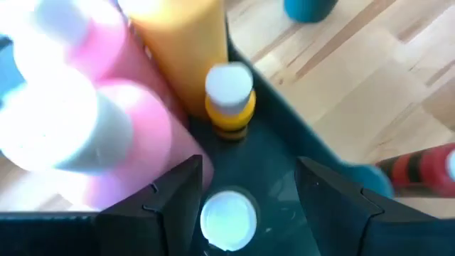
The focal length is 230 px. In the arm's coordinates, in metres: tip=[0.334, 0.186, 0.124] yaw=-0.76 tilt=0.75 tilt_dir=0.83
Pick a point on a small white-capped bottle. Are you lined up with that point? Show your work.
Small white-capped bottle: pixel (227, 218)
Spot straight below the gripper: (243, 195)
Offset right in the picture ≈ -0.010 m
Offset up in the picture ≈ -0.021 m
Picture right, in the arm's axes = (cos(yaw), sin(yaw)) = (cos(-0.76), sin(-0.76)) = (0.725, -0.689)
Picture up, in the arm's axes = (-sin(yaw), cos(yaw)) = (0.689, 0.725)
Move = offset right × picture right + offset up × picture up = -0.010 × (0.725, -0.689) + (-0.021) × (0.689, 0.725) = (-0.022, -0.008) m
New position = tip + move = (0.334, 0.186) + (-0.022, -0.008) = (0.312, 0.178) m
Length of the move = √((-0.022)² + (-0.008)²) = 0.023 m
Lined up (within 0.02 m)? 0.023 ≥ 0.02, so no
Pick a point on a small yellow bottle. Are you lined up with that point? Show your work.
Small yellow bottle: pixel (229, 103)
Spot straight below the gripper: (243, 195)
Offset right in the picture ≈ -0.010 m
Offset up in the picture ≈ 0.038 m
Picture right, in the arm's axes = (cos(yaw), sin(yaw)) = (cos(-0.76), sin(-0.76)) = (0.725, -0.689)
Picture up, in the arm's axes = (-sin(yaw), cos(yaw)) = (0.689, 0.725)
Move = offset right × picture right + offset up × picture up = -0.010 × (0.725, -0.689) + 0.038 × (0.689, 0.725) = (0.019, 0.034) m
New position = tip + move = (0.334, 0.186) + (0.019, 0.034) = (0.353, 0.220) m
Length of the move = √(0.019² + 0.034²) = 0.039 m
Lined up (within 0.02 m)? 0.039 ≥ 0.02, so no
